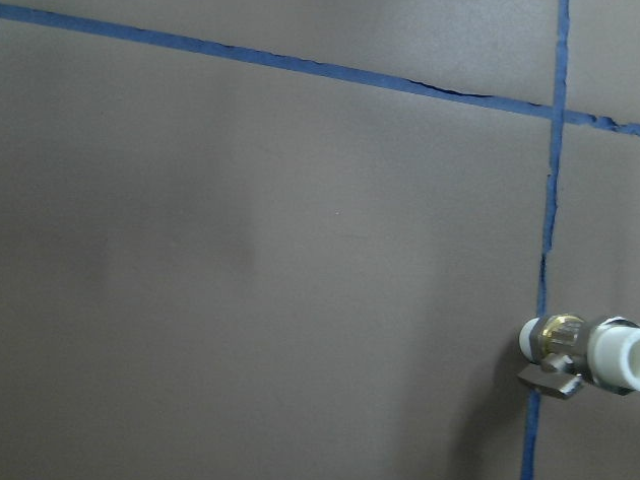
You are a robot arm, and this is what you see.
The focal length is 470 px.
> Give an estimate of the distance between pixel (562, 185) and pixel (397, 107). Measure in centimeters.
13.5cm
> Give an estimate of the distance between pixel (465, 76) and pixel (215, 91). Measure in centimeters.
18.0cm
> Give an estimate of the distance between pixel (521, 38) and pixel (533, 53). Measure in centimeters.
1.5cm
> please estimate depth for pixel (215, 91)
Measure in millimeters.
323mm
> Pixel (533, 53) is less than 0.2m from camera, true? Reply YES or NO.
NO
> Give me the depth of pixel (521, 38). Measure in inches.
14.0in
